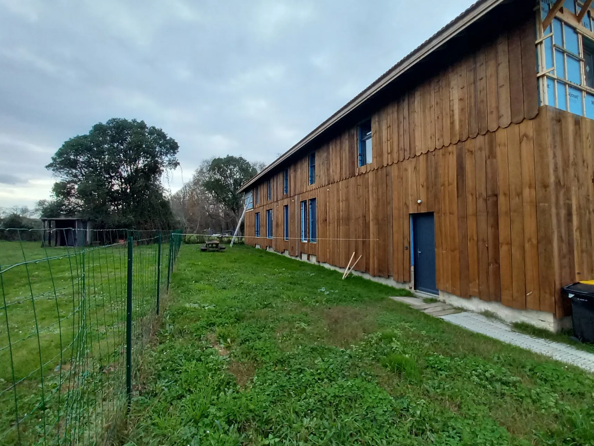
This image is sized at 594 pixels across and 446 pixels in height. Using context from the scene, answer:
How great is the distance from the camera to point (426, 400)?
2.63 metres

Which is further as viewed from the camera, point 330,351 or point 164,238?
point 164,238

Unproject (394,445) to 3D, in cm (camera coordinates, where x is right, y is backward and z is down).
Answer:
(66, -212, 150)

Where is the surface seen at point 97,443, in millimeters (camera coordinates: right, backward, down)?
(-1253, -2136, 1393)

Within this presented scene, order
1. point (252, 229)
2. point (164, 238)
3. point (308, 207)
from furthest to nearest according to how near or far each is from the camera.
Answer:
point (252, 229)
point (308, 207)
point (164, 238)

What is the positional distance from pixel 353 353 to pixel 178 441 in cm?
200

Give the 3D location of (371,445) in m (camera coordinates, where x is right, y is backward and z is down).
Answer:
(0.52, -2.16, 1.51)

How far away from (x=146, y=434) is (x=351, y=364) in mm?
1928

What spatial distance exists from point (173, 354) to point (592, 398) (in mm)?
4045

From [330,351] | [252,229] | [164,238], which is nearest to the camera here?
[330,351]

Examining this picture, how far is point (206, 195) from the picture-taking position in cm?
3466

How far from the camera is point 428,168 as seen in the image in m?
6.81

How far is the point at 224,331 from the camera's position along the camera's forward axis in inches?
168

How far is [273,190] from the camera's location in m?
17.5

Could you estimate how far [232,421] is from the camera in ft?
8.14

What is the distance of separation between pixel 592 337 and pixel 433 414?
11.0 feet

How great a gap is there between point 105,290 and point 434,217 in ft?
23.0

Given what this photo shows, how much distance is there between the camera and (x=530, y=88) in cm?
481

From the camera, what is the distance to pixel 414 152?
7.23 metres

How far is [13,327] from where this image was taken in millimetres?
4352

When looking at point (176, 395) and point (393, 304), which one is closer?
point (176, 395)

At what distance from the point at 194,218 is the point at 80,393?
35971 mm

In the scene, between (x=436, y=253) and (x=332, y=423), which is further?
(x=436, y=253)
